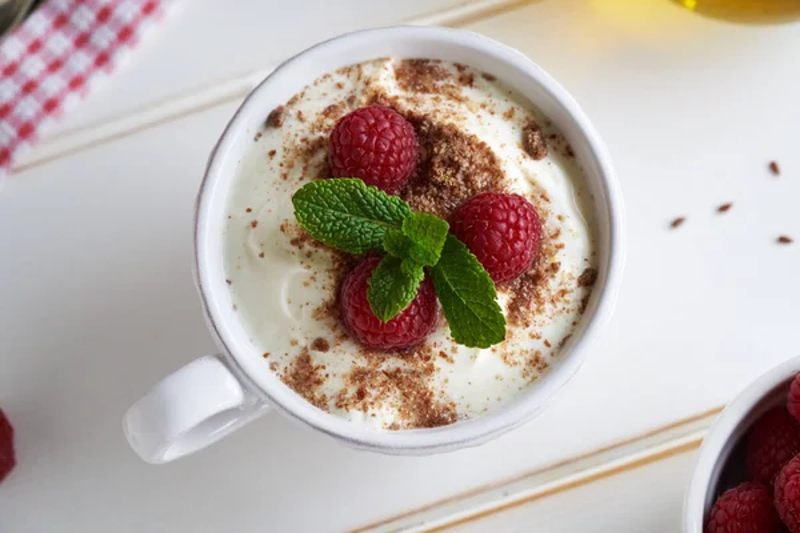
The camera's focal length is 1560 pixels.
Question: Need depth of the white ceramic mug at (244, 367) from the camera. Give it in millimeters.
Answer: 343mm

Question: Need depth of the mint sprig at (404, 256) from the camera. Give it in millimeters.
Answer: 338mm

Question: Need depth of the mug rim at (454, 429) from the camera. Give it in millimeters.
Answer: 344mm

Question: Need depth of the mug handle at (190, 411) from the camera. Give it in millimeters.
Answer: 334mm

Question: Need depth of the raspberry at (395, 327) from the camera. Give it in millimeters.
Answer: 337mm

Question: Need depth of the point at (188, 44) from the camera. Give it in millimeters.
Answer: 425mm

